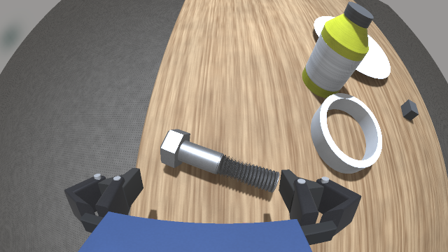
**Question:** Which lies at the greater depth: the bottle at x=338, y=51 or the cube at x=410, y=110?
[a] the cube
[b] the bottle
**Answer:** a

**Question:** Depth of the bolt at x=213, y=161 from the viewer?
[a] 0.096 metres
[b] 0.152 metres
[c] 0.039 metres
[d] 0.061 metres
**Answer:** b

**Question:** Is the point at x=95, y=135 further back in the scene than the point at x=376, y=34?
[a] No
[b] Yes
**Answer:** b

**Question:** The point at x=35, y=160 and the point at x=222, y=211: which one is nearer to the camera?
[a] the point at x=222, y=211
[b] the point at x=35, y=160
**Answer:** a

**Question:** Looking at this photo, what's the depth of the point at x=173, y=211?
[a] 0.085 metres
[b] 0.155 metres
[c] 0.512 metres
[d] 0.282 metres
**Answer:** b

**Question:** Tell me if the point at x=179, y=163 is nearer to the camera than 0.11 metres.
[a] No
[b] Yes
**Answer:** a

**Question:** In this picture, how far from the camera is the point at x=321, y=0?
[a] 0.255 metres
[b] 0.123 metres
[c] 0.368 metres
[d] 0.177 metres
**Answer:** c

